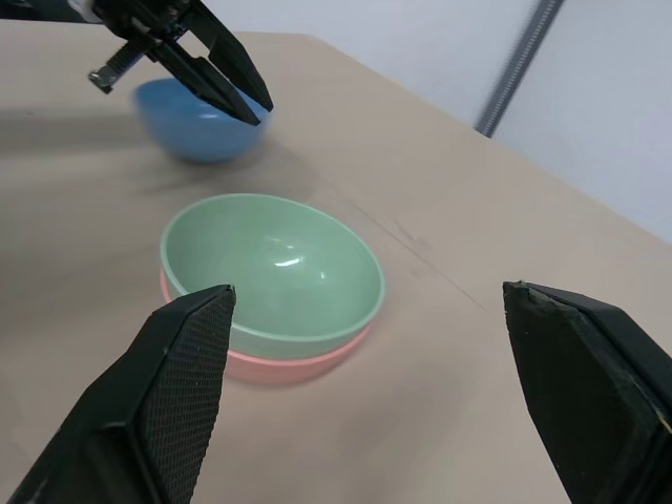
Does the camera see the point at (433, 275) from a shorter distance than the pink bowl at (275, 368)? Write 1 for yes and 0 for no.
0

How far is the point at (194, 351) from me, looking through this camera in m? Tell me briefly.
Close to 0.076 m.

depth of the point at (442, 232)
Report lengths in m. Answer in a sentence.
It's 0.421 m away.

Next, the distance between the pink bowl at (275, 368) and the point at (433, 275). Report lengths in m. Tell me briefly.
approx 0.199 m

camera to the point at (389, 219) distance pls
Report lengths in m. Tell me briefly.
0.412 m from the camera.

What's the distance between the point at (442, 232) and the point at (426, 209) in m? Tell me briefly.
About 0.040 m apart.

